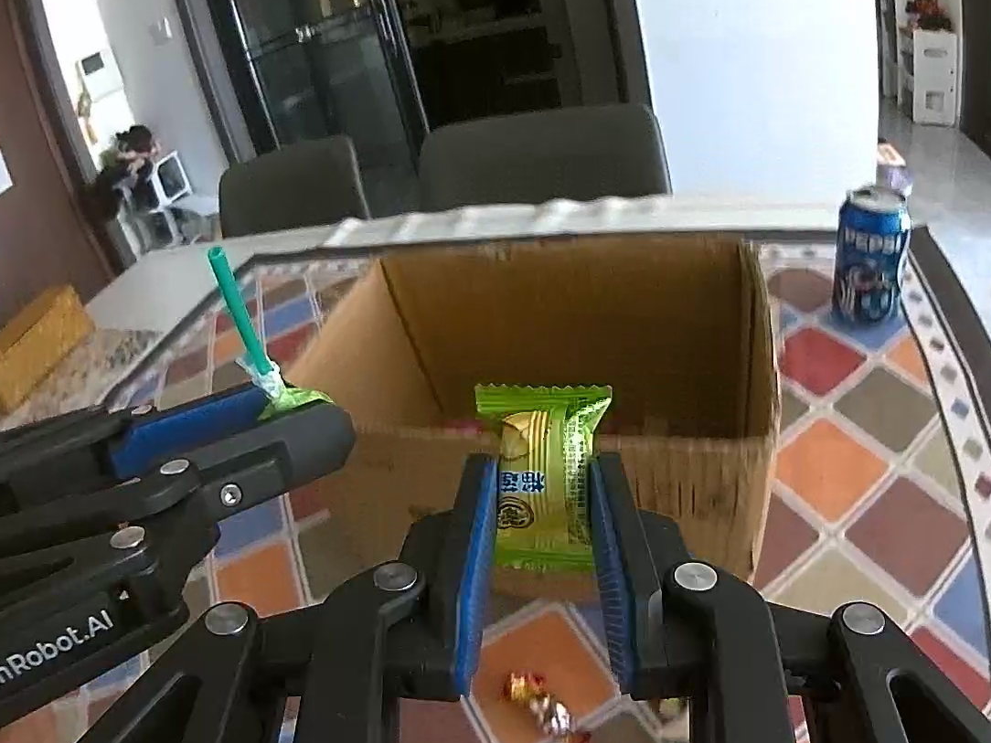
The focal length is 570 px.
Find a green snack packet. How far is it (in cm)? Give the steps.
Position in the image: (546, 424)
Endpoints: (540, 569), (543, 387)
Size in the image = √((543 - 540)² + (569 - 387)²) = 182 px
True size ≈ 3.9 cm
Distance = focal length × true size / size in the image = 570 × 3.9 / 182 = 12.2 cm
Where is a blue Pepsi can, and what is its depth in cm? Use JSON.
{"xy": [871, 218], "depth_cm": 37.5}
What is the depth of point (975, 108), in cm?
243.7
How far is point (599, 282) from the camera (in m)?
0.324
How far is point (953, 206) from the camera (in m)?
1.916
